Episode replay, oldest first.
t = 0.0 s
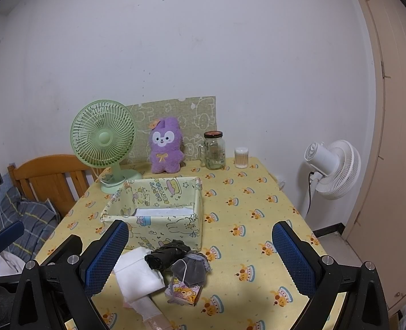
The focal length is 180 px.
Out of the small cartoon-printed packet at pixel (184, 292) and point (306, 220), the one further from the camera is point (306, 220).
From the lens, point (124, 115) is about 19.0 inches away.
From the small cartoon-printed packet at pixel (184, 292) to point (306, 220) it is 42.8 inches.
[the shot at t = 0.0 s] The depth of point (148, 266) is 9.2 inches.
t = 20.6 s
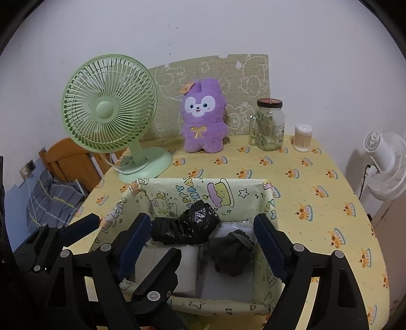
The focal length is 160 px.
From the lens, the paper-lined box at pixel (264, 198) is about 6.9 inches away.
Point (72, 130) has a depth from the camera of 9.3 inches.
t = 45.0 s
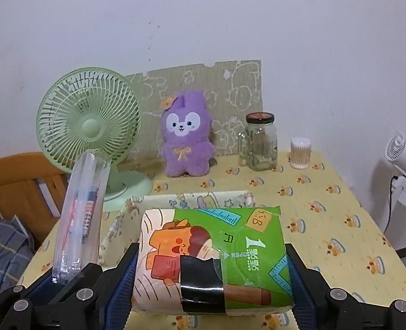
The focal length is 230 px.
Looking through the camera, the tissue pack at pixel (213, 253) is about 3.8 inches away.
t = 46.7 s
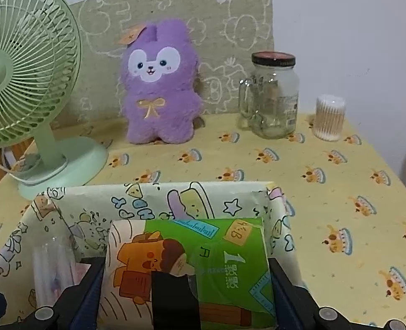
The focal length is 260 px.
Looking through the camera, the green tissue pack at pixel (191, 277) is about 3.6 inches away.
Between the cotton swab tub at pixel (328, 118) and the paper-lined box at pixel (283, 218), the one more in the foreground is the paper-lined box.
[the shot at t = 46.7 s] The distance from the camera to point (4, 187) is 14.7 inches.
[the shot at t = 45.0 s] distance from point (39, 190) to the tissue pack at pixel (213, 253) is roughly 37.3 inches
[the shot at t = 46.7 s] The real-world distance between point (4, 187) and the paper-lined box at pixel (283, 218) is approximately 18.6 inches.
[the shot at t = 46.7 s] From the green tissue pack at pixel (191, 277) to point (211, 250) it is 0.6 inches.
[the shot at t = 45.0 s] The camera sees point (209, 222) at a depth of 4.2 inches.
